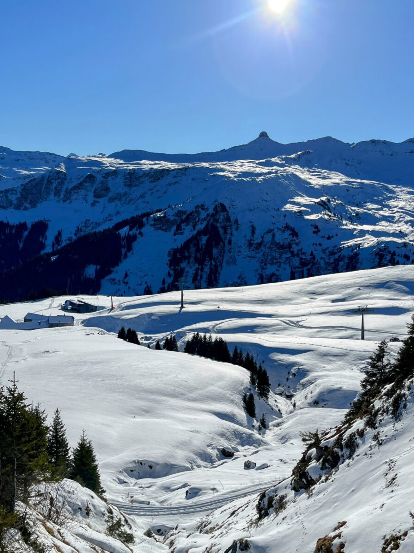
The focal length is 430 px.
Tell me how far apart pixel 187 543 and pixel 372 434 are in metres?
15.9

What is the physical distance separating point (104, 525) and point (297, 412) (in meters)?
49.3

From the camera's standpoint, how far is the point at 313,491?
20819mm

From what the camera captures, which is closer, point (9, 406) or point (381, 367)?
point (9, 406)

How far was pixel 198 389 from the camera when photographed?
68150 mm

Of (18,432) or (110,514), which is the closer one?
(18,432)

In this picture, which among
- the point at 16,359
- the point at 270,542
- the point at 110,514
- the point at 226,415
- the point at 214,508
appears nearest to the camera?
the point at 270,542

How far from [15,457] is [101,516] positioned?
13565 millimetres

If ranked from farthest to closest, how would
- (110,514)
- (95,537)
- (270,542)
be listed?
(110,514)
(95,537)
(270,542)

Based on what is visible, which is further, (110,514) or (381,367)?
(381,367)

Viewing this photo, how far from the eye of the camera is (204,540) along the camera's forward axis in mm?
27520

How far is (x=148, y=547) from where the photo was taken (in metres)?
29.0

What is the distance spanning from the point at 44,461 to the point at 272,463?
33161mm

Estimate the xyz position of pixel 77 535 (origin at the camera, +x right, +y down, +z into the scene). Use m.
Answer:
(-6.77, 13.66, 22.09)

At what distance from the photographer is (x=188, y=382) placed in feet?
229

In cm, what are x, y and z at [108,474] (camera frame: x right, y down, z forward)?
(-965, 1956, 4127)

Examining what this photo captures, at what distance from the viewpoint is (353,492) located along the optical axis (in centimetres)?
1773

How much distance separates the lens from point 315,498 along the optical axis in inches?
785

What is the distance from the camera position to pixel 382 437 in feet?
64.9

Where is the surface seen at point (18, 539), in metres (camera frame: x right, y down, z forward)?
(-6.71, 9.42, 14.99)

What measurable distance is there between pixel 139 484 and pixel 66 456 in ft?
31.9

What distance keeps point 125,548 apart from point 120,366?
51.6 meters

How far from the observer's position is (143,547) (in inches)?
1130
